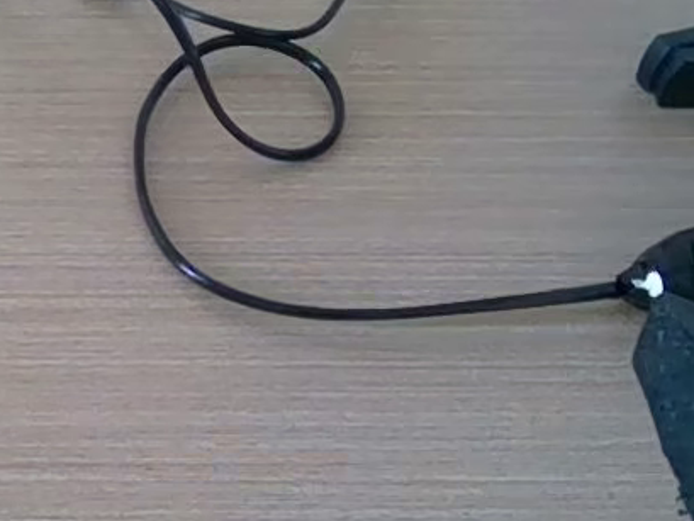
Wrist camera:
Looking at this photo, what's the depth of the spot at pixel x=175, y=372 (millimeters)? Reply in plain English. The spot at pixel x=175, y=372 appears at a camera distance of 326 millimeters.
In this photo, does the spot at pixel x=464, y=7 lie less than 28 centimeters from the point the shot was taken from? no
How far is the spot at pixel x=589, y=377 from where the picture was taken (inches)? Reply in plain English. Measured from the camera, the spot at pixel x=589, y=377 is 13.8 inches away.
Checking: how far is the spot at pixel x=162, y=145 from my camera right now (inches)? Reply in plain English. From the viewpoint of this photo, the spot at pixel x=162, y=145 is 15.0 inches away.
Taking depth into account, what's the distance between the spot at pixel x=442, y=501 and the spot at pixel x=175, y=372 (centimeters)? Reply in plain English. As the crow flies, the spot at pixel x=442, y=501 to the spot at pixel x=175, y=372 is 8.6 centimeters.
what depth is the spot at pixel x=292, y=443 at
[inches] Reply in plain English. The spot at pixel x=292, y=443 appears at a camera distance of 12.5 inches.
